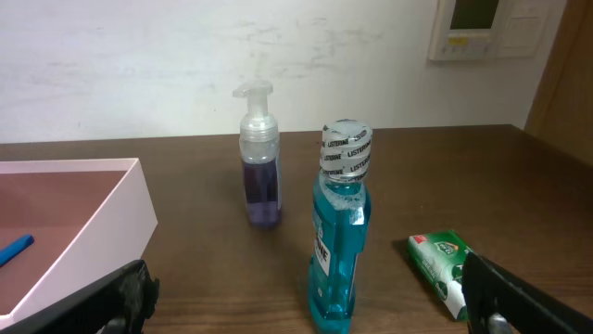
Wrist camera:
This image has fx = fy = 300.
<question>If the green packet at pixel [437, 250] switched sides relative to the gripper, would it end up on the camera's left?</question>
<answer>yes</answer>
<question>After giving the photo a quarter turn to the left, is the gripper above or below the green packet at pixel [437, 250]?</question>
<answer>below</answer>
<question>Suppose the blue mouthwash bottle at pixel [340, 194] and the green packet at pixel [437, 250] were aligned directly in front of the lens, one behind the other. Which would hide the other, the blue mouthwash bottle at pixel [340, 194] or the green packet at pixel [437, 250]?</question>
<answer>the blue mouthwash bottle</answer>
